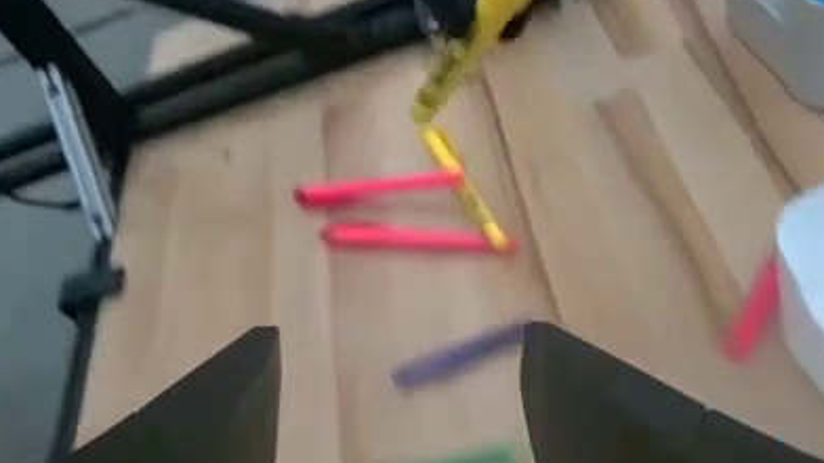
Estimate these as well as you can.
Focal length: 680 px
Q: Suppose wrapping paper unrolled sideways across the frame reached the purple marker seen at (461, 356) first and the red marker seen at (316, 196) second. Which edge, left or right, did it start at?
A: right
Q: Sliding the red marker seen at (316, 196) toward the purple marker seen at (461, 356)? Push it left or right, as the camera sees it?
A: right
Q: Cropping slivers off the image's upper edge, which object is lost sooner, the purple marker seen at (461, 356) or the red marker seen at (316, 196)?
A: the red marker
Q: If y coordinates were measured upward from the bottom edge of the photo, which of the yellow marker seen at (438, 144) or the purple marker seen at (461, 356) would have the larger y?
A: the yellow marker
